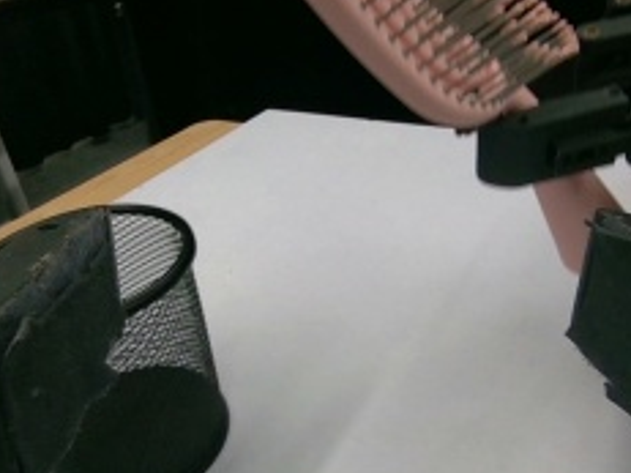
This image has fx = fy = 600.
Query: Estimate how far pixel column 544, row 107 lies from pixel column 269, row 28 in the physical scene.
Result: 1235 millimeters
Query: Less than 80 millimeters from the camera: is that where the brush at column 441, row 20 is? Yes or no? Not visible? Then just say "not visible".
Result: no
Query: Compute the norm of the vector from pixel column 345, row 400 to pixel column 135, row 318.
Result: 121 millimeters
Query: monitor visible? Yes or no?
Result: no
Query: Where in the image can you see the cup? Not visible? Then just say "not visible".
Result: column 148, row 389
